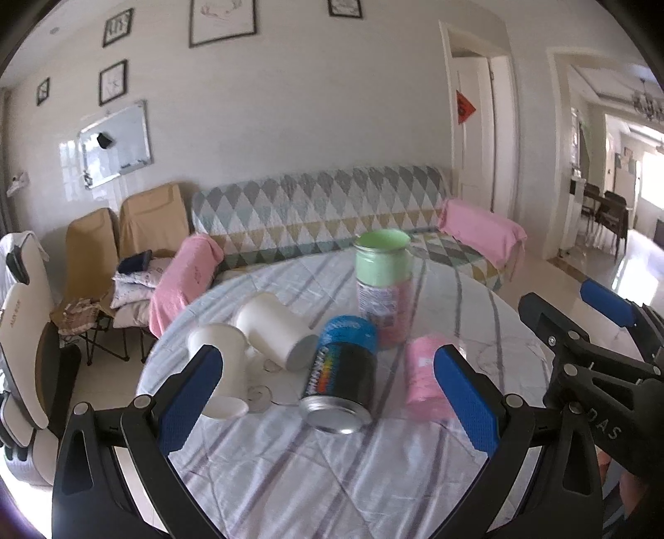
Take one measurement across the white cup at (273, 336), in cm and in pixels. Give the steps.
True span ≈ 5.8 cm
Edges: (260, 352), (294, 314)
Span in the image = √((294 − 260)² + (352 − 314)²) = 51 px
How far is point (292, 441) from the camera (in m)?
0.196
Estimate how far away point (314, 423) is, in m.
0.194
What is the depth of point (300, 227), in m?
1.354
